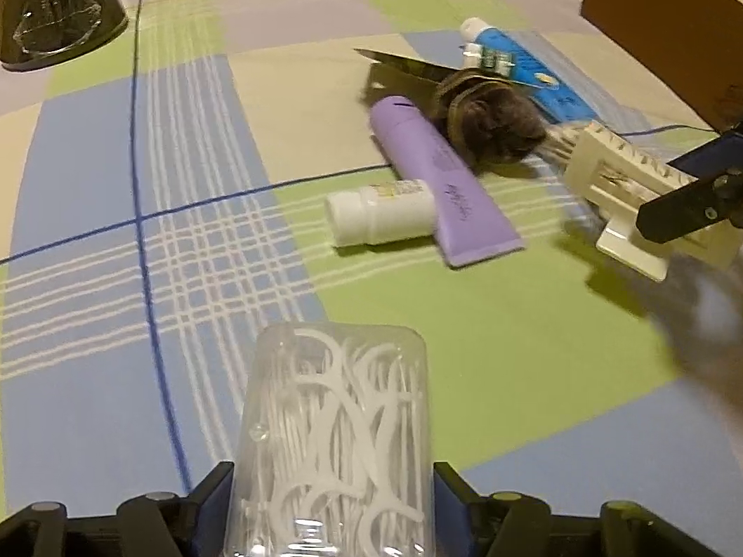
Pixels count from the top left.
If I poke the brown box at pixel (695, 35) on its right side, will it slide toward the centre of the photo?
Yes.
In normalised coordinates running from -1 at the right edge to +1 at the left edge, is the brown box at pixel (695, 35)'s horizontal coordinate negative or positive?
Negative.
